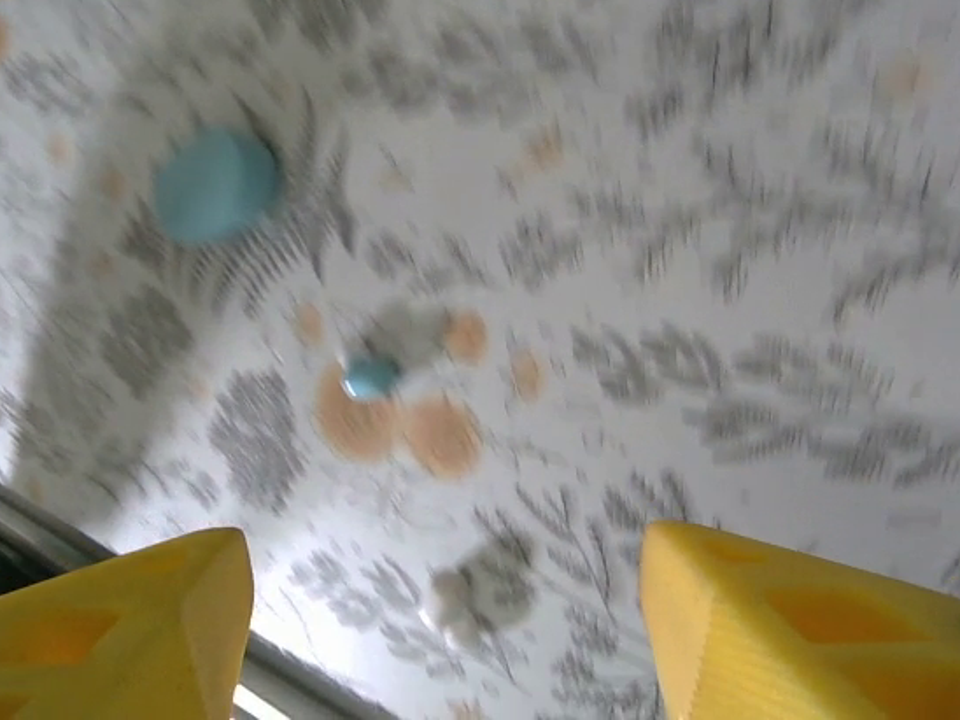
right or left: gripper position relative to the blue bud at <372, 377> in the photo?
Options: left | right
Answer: right
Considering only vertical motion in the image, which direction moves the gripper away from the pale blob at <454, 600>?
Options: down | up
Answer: up
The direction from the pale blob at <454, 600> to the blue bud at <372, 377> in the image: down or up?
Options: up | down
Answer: up
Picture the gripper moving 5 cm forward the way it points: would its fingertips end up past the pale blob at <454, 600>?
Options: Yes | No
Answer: No
